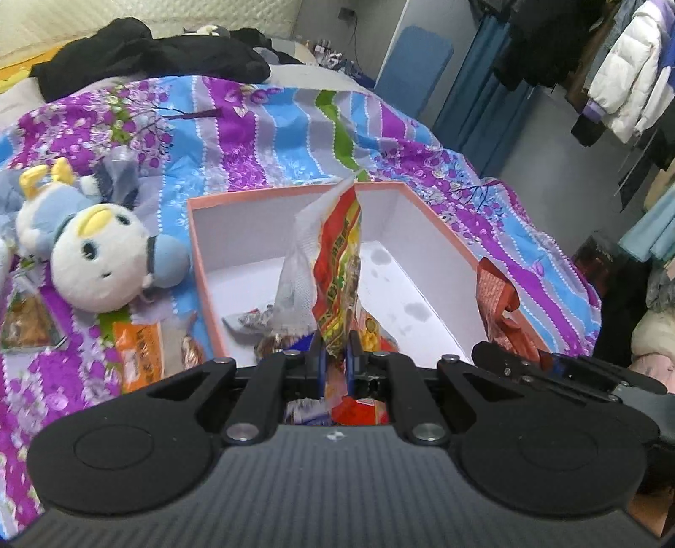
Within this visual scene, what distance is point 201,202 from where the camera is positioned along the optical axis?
0.32 m

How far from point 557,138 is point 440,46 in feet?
3.41

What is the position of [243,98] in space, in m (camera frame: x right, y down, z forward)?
(-0.196, -0.347, 0.571)

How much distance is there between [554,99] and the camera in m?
1.51

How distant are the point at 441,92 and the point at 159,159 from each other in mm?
2191

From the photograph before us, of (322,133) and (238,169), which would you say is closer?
(238,169)

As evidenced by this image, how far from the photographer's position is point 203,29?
39.71 inches

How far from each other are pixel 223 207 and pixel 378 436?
12.96 inches

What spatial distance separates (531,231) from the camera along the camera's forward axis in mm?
682

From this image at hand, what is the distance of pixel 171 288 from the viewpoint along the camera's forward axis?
0.36 m

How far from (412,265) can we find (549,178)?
1976 mm

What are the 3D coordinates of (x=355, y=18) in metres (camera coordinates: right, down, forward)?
(0.116, -1.631, 1.609)

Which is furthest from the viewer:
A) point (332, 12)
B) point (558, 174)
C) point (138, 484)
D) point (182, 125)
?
point (558, 174)

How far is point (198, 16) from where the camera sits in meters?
1.17

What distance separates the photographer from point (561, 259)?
2.096 ft

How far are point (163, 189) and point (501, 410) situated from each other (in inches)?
20.71

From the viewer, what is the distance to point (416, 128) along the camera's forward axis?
838 mm

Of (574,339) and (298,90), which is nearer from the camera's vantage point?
(574,339)

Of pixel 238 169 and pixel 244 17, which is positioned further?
pixel 244 17

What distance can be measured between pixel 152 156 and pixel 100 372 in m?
0.38

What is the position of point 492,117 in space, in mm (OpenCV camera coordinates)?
(1112, -1057, 1882)

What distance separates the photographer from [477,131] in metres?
2.00

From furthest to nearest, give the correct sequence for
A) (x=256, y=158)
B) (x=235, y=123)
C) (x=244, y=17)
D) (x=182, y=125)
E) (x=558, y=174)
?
(x=558, y=174)
(x=244, y=17)
(x=256, y=158)
(x=235, y=123)
(x=182, y=125)
